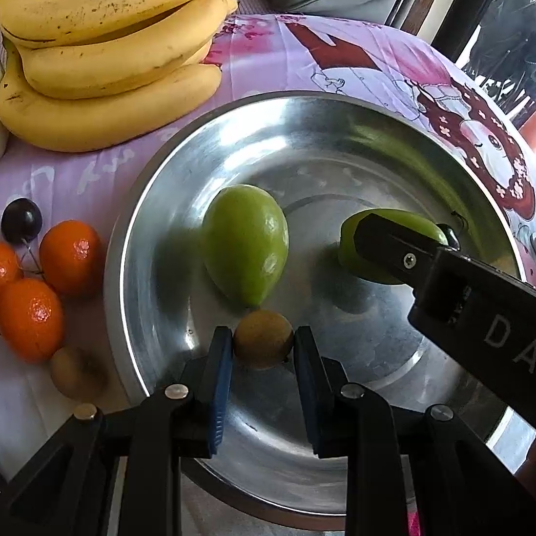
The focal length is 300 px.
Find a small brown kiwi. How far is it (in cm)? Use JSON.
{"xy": [262, 339], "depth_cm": 11.5}
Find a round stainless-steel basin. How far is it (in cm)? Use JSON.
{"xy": [144, 216], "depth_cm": 12.6}
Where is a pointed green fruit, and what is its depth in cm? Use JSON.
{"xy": [247, 243], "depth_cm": 12.3}
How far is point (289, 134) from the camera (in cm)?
17.5
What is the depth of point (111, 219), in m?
0.152
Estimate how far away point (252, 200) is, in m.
0.128
